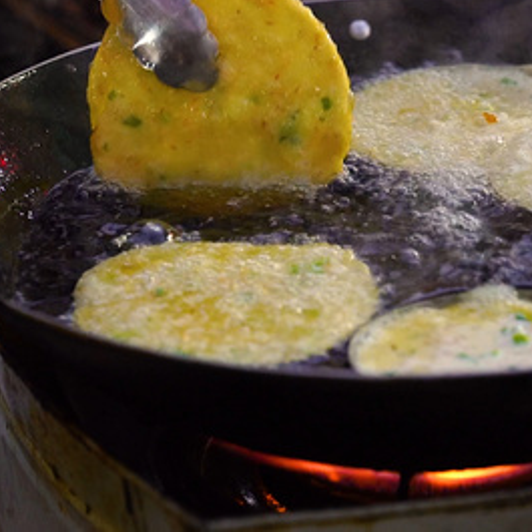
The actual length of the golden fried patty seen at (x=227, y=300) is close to 14.2 centimeters.
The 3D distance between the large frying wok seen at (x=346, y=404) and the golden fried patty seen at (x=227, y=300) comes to 14.2 centimeters.
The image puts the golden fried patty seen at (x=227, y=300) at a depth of 73.8 centimeters.
